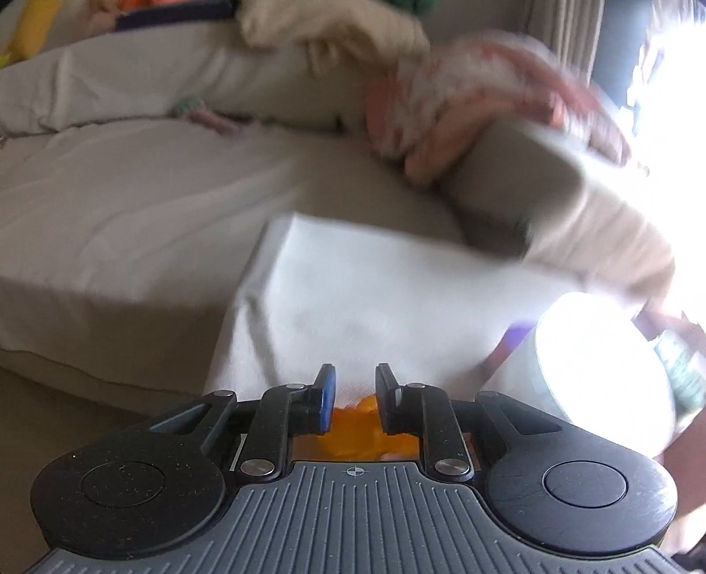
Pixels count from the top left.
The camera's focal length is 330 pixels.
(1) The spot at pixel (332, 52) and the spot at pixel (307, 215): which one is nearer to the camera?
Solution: The spot at pixel (307, 215).
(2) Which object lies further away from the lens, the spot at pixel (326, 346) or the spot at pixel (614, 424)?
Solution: The spot at pixel (326, 346).
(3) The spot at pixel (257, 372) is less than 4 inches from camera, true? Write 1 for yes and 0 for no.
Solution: 0
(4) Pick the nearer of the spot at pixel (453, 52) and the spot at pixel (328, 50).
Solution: The spot at pixel (453, 52).
